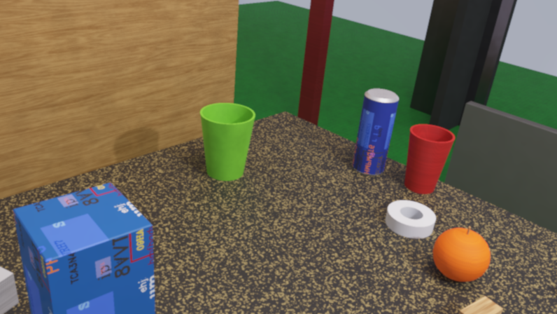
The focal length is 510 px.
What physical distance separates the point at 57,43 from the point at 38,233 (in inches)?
23.63

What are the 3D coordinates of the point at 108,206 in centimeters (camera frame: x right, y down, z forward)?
(-12.0, 3.5, 36.1)

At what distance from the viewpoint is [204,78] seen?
1094mm

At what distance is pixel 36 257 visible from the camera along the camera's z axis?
1.063ft

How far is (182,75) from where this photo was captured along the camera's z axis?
3.439 feet

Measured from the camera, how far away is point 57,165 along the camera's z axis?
36.28 inches

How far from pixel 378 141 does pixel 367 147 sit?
2.1 centimetres

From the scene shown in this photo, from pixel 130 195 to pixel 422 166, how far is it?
432 mm

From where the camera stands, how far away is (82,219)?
345 millimetres

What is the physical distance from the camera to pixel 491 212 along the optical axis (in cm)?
77.2

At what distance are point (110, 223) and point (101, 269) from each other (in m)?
0.031

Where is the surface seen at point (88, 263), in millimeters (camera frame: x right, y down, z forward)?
(-121, 68, 325)

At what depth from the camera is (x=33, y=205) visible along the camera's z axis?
354mm

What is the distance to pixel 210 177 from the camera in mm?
788

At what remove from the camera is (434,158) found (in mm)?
765

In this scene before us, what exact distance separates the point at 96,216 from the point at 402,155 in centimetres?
268.6

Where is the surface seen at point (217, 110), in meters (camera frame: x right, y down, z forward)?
(-0.095, -0.072, 0.795)
